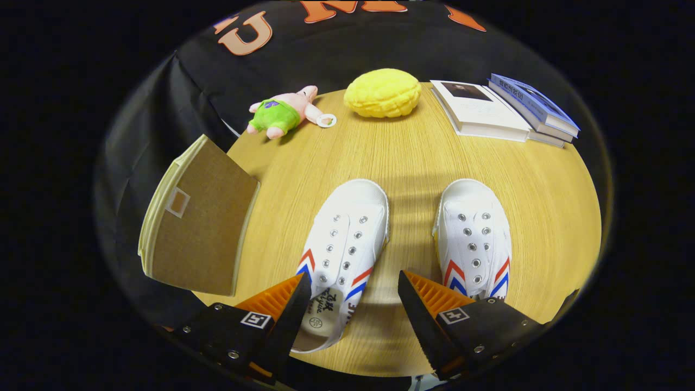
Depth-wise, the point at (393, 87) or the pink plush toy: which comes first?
The point at (393, 87)
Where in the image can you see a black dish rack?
Black dish rack not visible
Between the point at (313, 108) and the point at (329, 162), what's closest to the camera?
The point at (329, 162)
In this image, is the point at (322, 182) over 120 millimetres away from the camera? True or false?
True
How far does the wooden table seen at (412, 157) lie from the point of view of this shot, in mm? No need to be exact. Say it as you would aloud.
Two hundred forty-six millimetres
